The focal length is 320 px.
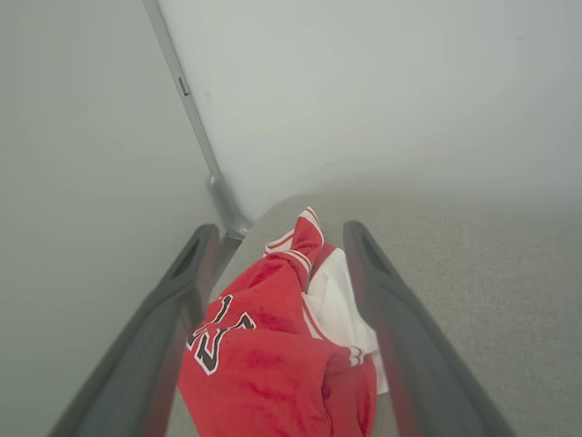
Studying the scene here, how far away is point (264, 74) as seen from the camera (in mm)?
559

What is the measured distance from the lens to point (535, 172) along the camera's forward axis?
0.48 m

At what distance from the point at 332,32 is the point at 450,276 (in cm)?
38.7

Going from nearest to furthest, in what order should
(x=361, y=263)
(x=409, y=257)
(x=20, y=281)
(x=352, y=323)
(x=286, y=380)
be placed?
(x=361, y=263)
(x=286, y=380)
(x=352, y=323)
(x=409, y=257)
(x=20, y=281)

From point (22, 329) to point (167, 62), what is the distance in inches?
19.23

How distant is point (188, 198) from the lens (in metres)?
0.69

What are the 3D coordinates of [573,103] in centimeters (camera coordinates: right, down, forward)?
(38.6, -15.7, 40.7)

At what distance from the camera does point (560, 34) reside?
367 millimetres

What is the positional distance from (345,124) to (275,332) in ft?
1.41

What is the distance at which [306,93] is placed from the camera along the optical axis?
21.72 inches

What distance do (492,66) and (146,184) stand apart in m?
0.59

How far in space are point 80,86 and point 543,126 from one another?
0.67 metres

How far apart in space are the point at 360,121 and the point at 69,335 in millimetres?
598

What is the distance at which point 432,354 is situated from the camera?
0.06m

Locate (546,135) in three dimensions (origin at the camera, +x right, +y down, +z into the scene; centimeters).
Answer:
(37.4, -12.2, 44.5)

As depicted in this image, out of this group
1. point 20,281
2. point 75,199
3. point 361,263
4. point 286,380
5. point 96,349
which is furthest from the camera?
point 96,349

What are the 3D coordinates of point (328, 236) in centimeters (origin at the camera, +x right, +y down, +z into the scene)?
(4.9, 2.3, 41.7)

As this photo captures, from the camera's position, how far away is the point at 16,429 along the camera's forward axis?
44.7 cm

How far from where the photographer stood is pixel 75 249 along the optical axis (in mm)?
487

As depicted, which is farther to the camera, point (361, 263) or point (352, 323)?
point (352, 323)

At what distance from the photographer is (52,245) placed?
453 millimetres

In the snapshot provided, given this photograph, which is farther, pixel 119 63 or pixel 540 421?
pixel 119 63

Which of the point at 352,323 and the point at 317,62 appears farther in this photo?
the point at 317,62
